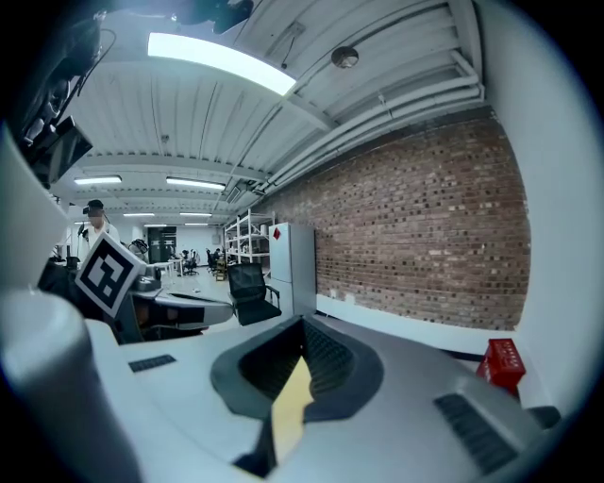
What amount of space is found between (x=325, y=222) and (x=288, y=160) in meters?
1.47

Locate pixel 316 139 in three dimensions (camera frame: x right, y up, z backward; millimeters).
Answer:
(200, 1638, -1919)

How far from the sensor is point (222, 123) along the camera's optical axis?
1386mm

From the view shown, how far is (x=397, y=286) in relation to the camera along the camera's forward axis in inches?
53.91

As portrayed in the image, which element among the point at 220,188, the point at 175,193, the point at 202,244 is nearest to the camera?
the point at 220,188

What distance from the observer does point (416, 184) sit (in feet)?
3.85

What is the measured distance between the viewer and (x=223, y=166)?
231.8 centimetres

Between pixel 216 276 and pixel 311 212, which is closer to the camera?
pixel 311 212

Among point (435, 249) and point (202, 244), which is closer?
point (435, 249)

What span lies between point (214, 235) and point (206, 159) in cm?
363.2

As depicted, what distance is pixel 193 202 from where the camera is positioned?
153.63 inches

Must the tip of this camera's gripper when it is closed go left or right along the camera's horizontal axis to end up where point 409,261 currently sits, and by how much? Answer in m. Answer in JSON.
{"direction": "right", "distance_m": 1.101}

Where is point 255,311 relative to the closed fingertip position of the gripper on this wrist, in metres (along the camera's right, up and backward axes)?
(-0.538, -0.706, -1.369)

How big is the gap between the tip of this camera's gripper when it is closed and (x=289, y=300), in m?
1.96

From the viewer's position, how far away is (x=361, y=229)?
5.531ft

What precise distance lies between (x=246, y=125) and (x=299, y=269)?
7.018 feet

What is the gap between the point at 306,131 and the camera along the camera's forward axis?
1.76 meters

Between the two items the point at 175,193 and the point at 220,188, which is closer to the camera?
the point at 220,188

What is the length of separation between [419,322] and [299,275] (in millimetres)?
1581

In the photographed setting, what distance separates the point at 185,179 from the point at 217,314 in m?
3.10

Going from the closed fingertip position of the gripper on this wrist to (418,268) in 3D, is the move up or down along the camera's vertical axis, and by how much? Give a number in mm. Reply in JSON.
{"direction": "down", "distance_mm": 190}

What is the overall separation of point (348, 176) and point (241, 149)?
180.3 cm

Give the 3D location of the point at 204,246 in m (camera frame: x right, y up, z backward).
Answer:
(-3.861, -0.087, -4.897)

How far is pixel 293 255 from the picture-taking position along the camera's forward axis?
191.9 cm

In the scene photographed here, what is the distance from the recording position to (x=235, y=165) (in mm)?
2229

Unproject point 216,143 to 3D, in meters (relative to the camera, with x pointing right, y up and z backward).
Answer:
(-1.370, 1.585, -1.765)

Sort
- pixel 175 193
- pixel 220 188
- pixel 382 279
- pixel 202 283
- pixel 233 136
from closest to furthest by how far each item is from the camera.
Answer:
pixel 382 279
pixel 233 136
pixel 220 188
pixel 175 193
pixel 202 283
